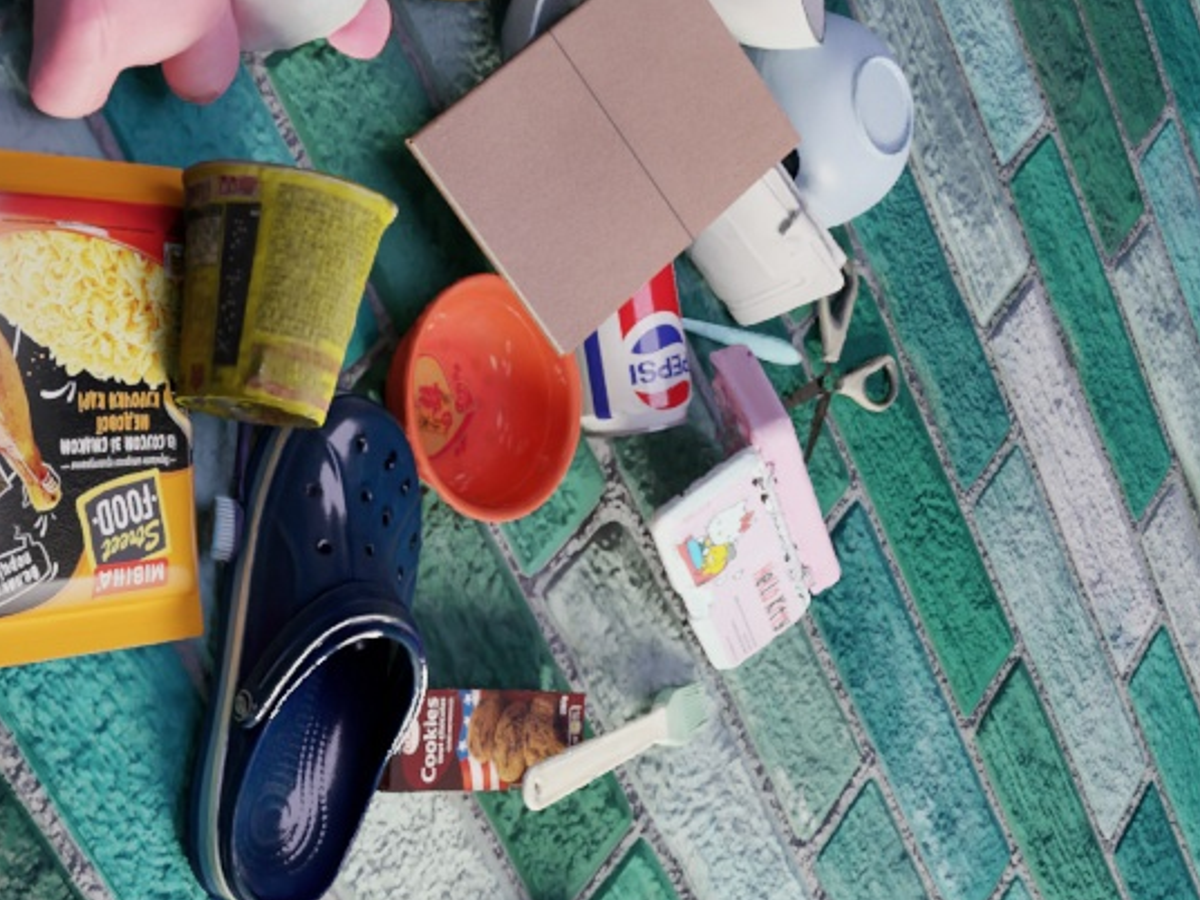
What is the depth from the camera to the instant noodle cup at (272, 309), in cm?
94.6
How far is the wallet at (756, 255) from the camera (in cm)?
125.6
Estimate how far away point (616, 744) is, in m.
1.14
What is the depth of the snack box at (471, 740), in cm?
107.7
